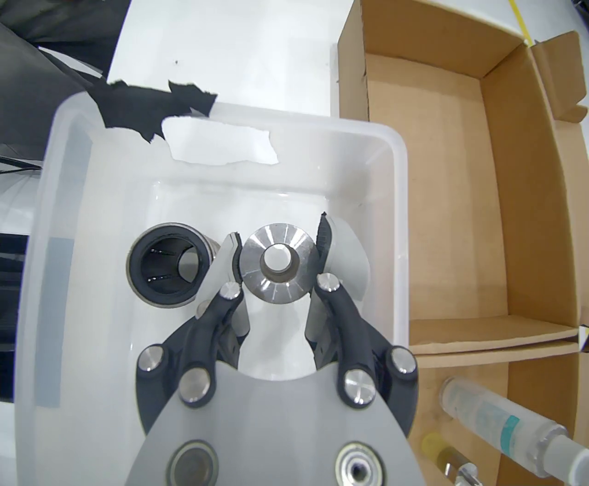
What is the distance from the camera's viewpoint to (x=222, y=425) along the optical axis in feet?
0.164

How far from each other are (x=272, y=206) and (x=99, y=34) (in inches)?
18.93

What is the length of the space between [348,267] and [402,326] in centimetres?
5.3

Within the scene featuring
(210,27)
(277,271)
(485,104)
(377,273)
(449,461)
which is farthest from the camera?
(485,104)

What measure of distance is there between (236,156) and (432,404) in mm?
298

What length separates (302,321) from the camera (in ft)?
0.675

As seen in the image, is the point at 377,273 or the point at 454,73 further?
the point at 454,73

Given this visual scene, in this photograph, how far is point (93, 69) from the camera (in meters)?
0.423

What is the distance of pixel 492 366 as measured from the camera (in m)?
0.221

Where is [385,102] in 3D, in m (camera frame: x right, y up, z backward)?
(0.114, 0.151, -0.247)

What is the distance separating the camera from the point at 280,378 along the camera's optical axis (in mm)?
197

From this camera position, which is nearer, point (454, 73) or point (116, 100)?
point (116, 100)

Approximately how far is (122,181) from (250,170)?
0.362ft

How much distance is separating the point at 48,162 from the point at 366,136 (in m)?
0.174

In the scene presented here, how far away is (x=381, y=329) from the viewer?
128 millimetres

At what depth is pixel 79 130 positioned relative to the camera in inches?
4.63

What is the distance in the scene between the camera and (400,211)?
12.7cm

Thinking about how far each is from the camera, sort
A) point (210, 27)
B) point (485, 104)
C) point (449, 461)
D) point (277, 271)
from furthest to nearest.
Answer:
point (485, 104)
point (210, 27)
point (449, 461)
point (277, 271)

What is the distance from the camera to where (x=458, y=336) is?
0.165 meters

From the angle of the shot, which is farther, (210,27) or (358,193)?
(210,27)

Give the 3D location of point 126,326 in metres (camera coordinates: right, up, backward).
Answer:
(-0.139, -0.080, -0.185)

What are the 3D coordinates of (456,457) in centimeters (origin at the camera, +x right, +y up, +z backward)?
(15.0, -19.8, -17.0)

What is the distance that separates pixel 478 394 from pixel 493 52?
0.374m
